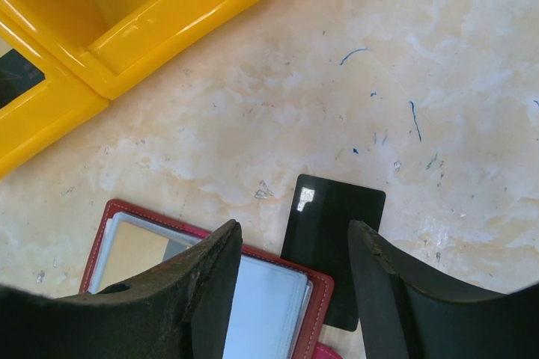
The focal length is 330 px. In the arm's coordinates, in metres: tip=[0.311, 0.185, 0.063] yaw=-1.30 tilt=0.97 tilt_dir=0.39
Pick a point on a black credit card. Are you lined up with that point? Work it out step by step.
Black credit card: at (332, 224)
Spot straight below the gripper: (311, 222)
Gap right in the picture ≈ 0.013 m
Gap up in the picture ≈ -0.002 m
Picture right, in the arm's axes = (cos(yaw), sin(yaw)) = (cos(-1.30), sin(-1.30)) = (0.267, -0.964)
Picture up, in the arm's axes = (-sin(yaw), cos(yaw)) = (0.964, 0.267)
Move = gap right * picture right + gap up * picture up = 0.013 * (0.267, -0.964) + (-0.002) * (0.964, 0.267) = (0.002, -0.013) m
New position = tip + move = (0.311, 0.185) + (0.002, -0.013) = (0.313, 0.172) m
Distance to move = sqrt(0.002^2 + (-0.013)^2) = 0.013 m
Lined up (within 0.02 m)? 0.013 < 0.02, so yes
